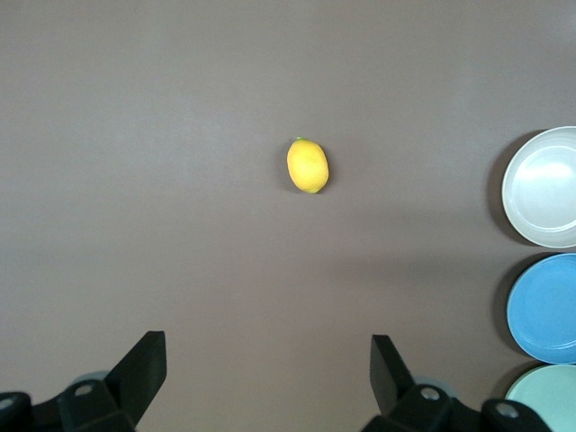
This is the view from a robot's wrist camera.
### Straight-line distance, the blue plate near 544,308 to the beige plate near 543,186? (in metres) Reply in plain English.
Measured point to point, the blue plate near 544,308 and the beige plate near 543,186 are 0.210 metres apart.

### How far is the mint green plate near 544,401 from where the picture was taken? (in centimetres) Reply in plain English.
The mint green plate near 544,401 lies at roughly 60.9 centimetres from the camera.

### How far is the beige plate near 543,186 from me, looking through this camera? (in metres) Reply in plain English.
From where the picture was taken, the beige plate near 543,186 is about 0.569 metres away.

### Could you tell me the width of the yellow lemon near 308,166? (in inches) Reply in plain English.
The yellow lemon near 308,166 is roughly 2.9 inches across.

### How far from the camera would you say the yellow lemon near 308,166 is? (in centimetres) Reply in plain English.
Seen from the camera, the yellow lemon near 308,166 lies at a depth of 53.7 centimetres.

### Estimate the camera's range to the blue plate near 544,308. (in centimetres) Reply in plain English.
The distance from the camera to the blue plate near 544,308 is 59.7 centimetres.

